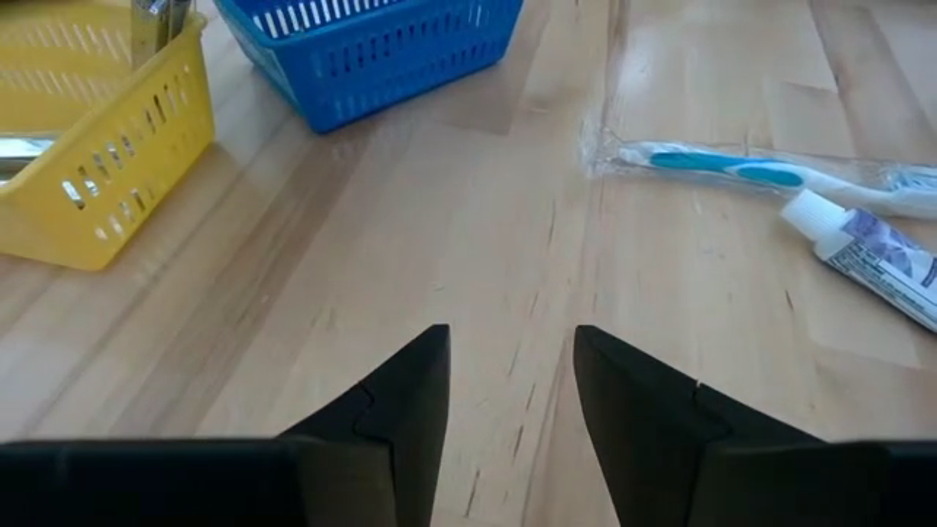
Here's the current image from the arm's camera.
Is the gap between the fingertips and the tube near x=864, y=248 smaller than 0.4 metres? yes
